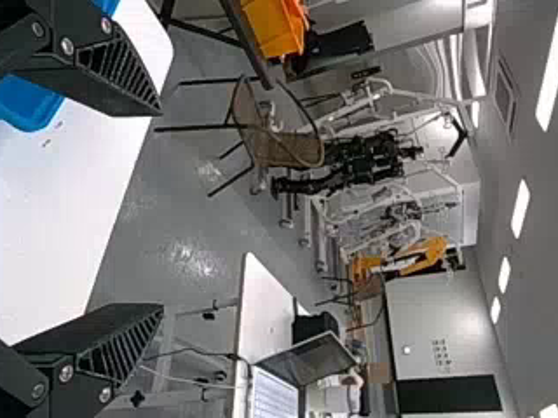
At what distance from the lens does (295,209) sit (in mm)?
4026

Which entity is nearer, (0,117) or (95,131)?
(0,117)

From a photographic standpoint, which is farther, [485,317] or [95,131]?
[485,317]

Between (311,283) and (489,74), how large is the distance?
387.5 cm

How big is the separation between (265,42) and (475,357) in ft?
31.96

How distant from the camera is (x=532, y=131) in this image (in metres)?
4.19

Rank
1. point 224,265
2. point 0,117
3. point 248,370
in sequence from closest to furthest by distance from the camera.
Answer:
point 0,117, point 248,370, point 224,265

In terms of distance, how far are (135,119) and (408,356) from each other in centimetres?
1019.0

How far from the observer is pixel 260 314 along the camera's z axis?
116.7 cm

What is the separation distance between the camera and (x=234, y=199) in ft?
9.14

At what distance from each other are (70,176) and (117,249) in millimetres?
1219

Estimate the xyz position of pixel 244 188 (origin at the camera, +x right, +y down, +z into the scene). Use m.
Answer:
(-0.265, -0.158, 2.995)

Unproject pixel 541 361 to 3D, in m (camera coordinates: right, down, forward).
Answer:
(4.094, 2.387, 5.697)

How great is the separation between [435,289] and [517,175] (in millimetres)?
5422

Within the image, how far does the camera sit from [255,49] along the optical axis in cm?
147.0

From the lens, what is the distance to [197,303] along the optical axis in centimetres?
213.7

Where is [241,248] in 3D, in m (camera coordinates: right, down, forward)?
(-0.271, 0.285, 2.774)

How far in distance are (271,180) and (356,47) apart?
8.326ft

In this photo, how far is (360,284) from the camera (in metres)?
4.62

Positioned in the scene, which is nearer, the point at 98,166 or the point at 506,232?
the point at 98,166

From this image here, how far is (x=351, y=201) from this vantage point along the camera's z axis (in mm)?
5462

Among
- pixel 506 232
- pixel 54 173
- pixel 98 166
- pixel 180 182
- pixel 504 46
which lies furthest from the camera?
pixel 506 232

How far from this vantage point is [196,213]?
2285 millimetres
